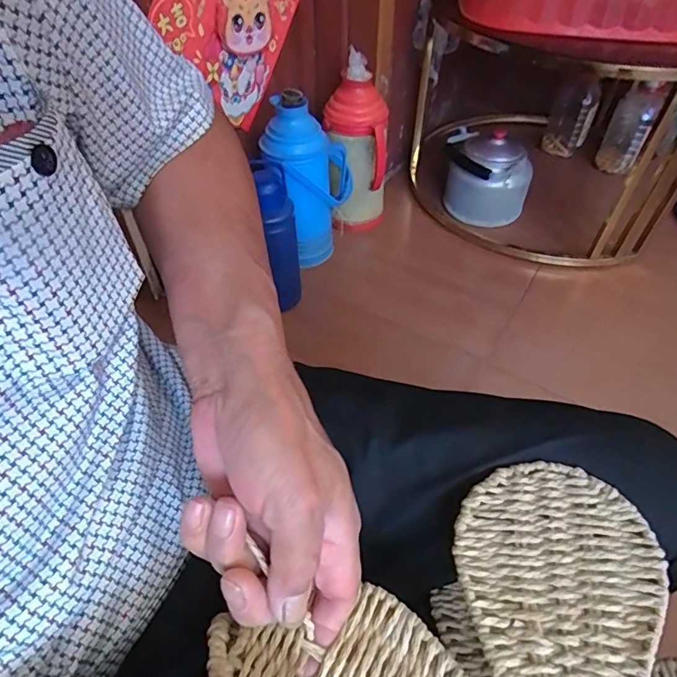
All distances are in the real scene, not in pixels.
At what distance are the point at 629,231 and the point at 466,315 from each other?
56.5cm

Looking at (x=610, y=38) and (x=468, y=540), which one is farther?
(x=610, y=38)

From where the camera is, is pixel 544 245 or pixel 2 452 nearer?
pixel 2 452

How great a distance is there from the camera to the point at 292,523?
22.3 centimetres

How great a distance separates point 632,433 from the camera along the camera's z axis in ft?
1.122

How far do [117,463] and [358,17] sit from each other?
1.095 metres

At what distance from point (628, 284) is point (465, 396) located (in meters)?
0.988

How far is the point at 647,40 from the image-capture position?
3.036ft

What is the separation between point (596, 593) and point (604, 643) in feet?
0.078

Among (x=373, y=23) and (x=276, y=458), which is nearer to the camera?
(x=276, y=458)

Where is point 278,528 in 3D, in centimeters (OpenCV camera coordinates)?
(-2.8, 8.9, 22.6)

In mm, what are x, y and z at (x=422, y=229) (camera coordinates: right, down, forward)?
(232, -302, 1329)

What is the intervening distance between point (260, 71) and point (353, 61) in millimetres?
196

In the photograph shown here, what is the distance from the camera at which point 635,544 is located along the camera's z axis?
0.285 m

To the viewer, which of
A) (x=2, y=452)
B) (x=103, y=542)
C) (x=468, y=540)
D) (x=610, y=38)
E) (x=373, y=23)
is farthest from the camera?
(x=373, y=23)

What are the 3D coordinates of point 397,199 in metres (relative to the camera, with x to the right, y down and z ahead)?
(0.165, -0.391, 1.355)

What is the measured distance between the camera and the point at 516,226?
1356 mm

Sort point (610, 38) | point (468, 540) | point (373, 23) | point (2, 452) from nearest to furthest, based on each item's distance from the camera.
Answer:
point (2, 452) → point (468, 540) → point (610, 38) → point (373, 23)

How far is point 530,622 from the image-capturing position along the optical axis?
0.870 feet

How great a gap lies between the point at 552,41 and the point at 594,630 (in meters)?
1.075

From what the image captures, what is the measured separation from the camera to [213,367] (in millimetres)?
256

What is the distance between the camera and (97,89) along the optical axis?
0.896 feet

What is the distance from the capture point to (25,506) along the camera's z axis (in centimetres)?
22.6
